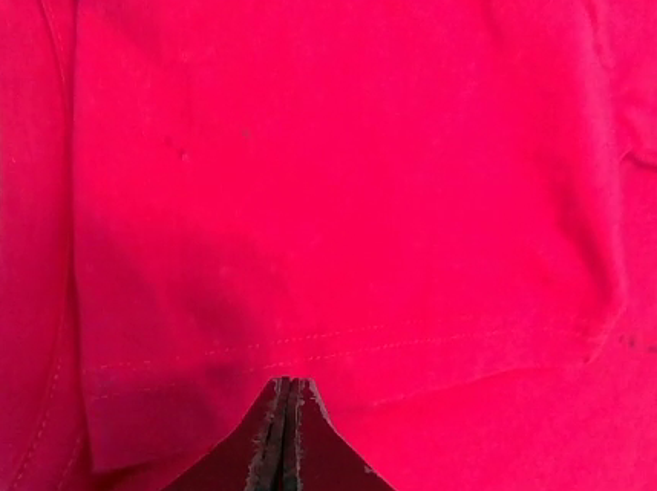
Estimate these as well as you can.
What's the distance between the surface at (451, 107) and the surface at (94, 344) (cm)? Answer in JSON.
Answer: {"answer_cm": 13.5}
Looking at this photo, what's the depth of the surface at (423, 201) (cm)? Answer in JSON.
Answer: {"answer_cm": 20.0}
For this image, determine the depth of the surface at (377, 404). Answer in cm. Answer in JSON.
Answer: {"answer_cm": 19.2}
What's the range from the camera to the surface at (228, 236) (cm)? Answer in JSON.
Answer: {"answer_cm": 16.8}
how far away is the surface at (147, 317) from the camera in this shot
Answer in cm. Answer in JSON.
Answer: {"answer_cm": 15.5}
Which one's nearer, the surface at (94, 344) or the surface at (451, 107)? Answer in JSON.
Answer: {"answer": "surface at (94, 344)"}
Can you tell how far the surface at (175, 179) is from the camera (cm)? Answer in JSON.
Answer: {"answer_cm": 16.1}
